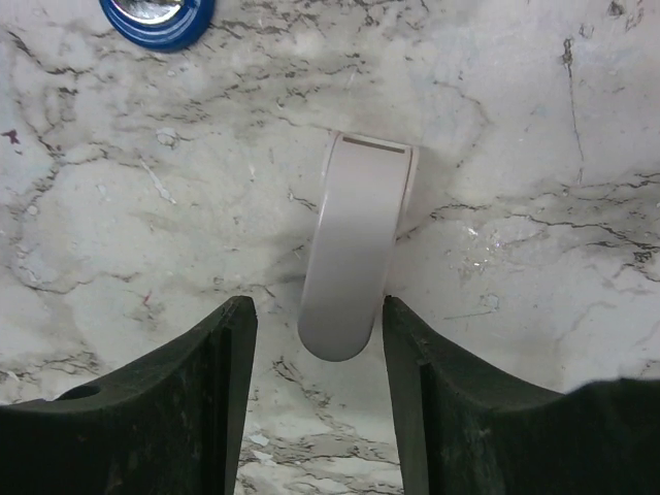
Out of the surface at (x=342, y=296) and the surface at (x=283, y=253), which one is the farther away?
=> The surface at (x=283, y=253)
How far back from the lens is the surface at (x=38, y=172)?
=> Approximately 0.171 m
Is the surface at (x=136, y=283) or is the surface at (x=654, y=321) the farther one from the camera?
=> The surface at (x=136, y=283)
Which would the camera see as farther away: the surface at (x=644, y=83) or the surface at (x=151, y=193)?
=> The surface at (x=151, y=193)
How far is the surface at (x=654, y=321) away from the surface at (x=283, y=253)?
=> Approximately 0.136 m
